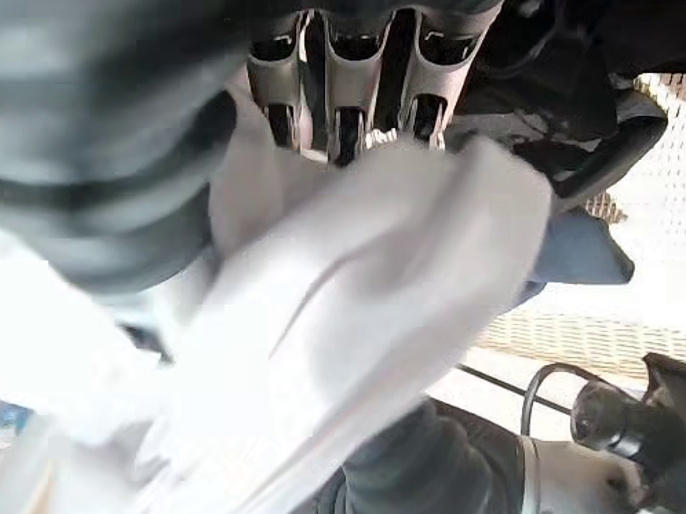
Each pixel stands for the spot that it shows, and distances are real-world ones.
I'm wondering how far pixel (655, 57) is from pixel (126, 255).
302 millimetres
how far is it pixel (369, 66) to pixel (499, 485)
155 millimetres
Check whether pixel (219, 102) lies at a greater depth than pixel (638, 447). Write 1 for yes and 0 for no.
0
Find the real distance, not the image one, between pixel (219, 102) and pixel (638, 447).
186 millimetres
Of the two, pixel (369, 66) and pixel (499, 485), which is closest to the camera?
pixel (369, 66)
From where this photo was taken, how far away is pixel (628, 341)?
536 millimetres
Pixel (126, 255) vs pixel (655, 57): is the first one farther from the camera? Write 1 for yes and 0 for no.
0
